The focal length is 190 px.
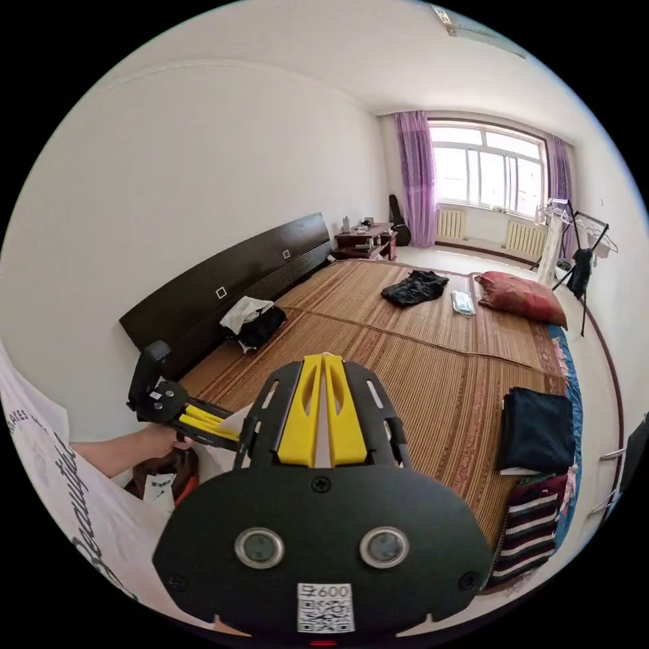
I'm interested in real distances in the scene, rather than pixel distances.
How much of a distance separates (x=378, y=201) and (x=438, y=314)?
2.894m

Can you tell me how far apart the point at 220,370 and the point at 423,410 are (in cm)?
114.6

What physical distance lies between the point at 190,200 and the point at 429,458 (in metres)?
1.935

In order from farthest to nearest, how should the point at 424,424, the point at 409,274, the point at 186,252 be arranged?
the point at 409,274 > the point at 186,252 > the point at 424,424

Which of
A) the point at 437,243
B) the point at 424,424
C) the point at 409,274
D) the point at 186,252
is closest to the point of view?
the point at 424,424

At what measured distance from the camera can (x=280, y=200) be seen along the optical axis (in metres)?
1.487

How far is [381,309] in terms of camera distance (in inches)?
47.99

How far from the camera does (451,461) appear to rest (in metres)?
0.500

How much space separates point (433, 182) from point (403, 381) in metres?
3.710

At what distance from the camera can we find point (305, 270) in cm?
187.6

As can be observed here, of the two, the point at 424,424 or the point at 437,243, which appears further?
the point at 437,243

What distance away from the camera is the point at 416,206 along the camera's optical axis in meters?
2.919

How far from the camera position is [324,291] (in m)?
1.569

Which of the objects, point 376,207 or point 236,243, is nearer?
point 236,243

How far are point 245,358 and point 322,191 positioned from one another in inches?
77.44

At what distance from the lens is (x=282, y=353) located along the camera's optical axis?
1097mm

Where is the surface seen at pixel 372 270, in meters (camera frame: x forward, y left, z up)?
(1.698, -0.427, 0.587)

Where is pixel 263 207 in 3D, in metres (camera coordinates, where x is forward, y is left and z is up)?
(1.390, 0.539, 1.076)

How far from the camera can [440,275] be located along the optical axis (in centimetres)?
139.5

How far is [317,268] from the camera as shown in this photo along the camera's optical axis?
2.018 metres

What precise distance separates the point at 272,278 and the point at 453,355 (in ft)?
4.824

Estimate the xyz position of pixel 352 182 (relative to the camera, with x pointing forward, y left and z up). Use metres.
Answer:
(2.189, -0.369, 2.124)
